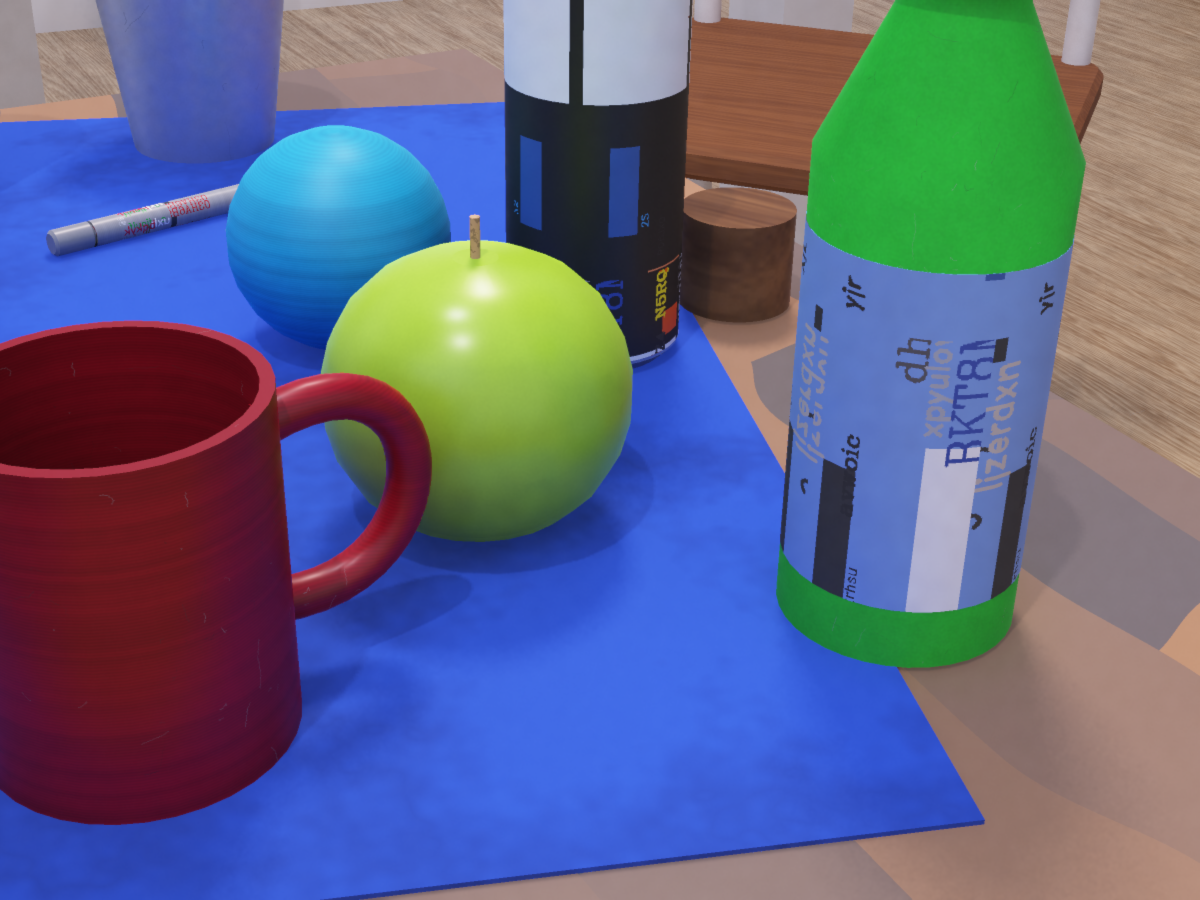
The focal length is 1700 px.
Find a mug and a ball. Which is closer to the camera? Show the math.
Mug: at (165, 562), depth ≈ 30.8 cm
Ball: at (327, 224), depth ≈ 47.8 cm
Compare the depths: 30.8 < 47.8
Answer: mug
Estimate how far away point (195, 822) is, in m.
0.33
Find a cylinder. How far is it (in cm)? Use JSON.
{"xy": [737, 254], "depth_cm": 53.2}
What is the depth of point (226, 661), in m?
0.33
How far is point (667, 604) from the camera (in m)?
0.40
